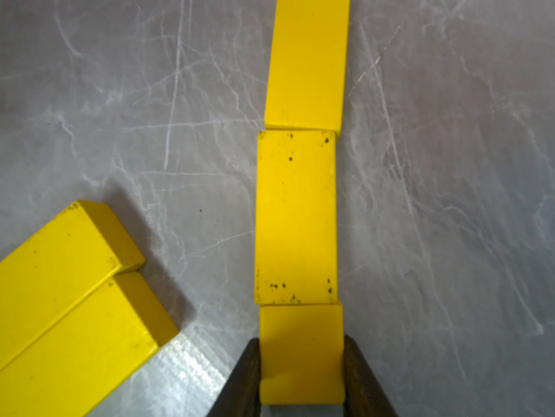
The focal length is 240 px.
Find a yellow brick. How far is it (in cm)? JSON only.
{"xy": [311, 24], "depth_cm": 10.4}
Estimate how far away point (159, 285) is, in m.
0.103
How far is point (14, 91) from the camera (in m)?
0.115
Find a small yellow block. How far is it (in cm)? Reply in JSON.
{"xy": [301, 331], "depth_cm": 8.7}
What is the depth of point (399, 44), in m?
0.115
